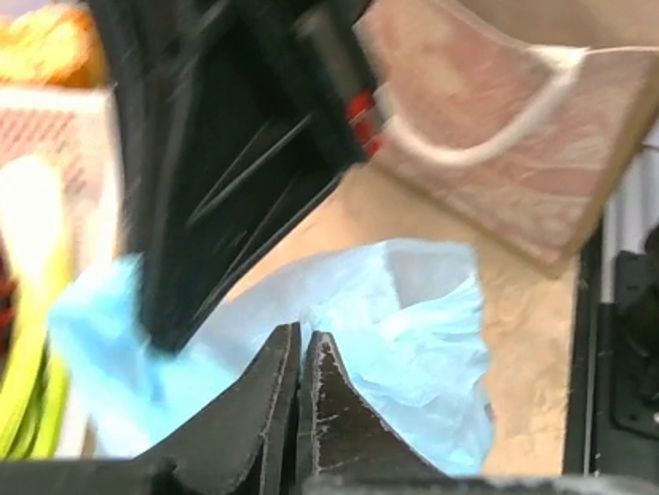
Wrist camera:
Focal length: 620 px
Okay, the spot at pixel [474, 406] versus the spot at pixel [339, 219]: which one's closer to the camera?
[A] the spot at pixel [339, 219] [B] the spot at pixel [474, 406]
B
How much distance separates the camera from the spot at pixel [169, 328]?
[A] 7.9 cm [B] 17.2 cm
B
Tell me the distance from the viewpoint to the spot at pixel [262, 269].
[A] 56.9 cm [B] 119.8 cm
A
